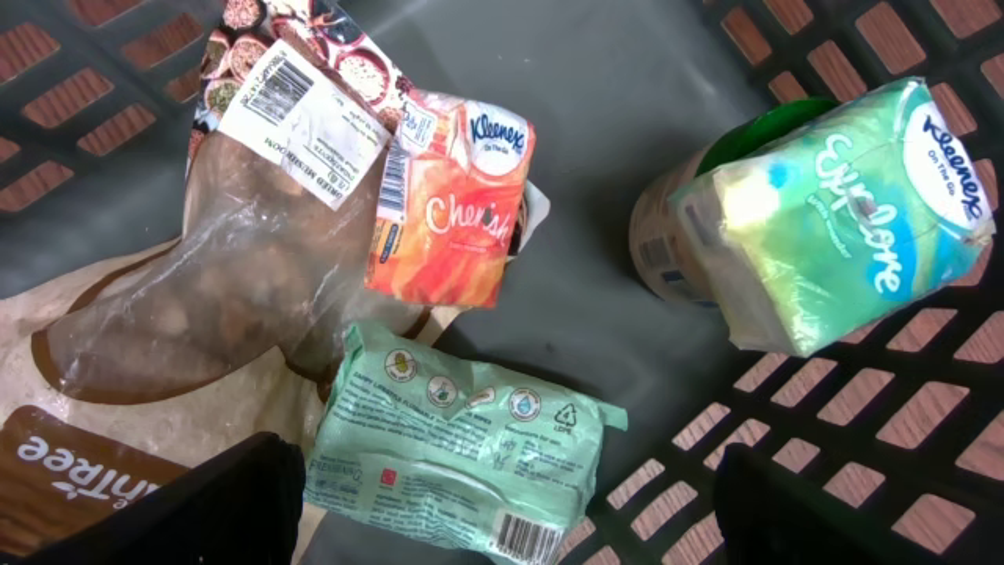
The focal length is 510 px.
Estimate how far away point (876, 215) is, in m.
0.128
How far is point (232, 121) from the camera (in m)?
0.163
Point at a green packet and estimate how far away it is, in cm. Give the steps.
Location: (455, 457)
Edge pixels: (326, 409), (591, 498)
Size in the image = sqrt((591 - 326)^2 + (498 - 409)^2) = 280 px
Real size: about 10.7 cm
Depth = focal length * real size / size in the image = 510 * 10.7 / 280 = 19.5 cm
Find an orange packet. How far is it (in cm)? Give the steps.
Location: (461, 146)
Edge pixels: (425, 302), (473, 101)
Size in the image = sqrt((473 - 425)^2 + (302 - 101)^2) = 207 px
Real size: about 7.2 cm
Depth = focal length * real size / size in the image = 510 * 7.2 / 207 = 17.7 cm
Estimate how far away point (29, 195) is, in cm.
18.6
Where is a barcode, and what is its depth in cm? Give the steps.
Location: (287, 85)
Edge pixels: (265, 81), (293, 105)
Size in the image = sqrt((293 - 265)^2 + (105 - 81)^2) = 37 px
Real size: about 1.2 cm
Depth = focal length * real size / size in the image = 510 * 1.2 / 37 = 16.5 cm
